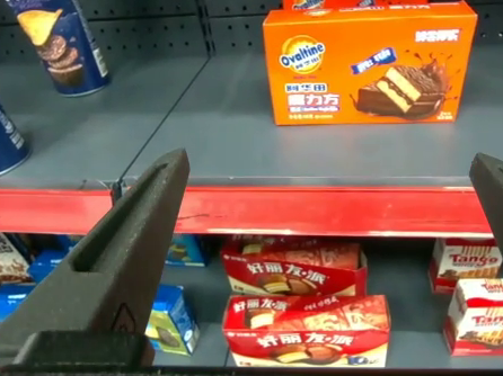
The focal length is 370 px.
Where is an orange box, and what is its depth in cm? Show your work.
Location: (367, 62)
Edges: (268, 70), (467, 60)
Apparent span = √((467 − 268)² + (70 − 60)²) = 199 px
Real span ≈ 17.6 cm
Depth = focal length × real span ÷ apparent span = 370 × 17.6 ÷ 199 = 32.7 cm
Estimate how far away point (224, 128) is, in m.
0.383
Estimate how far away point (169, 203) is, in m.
0.106
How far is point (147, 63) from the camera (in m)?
0.541
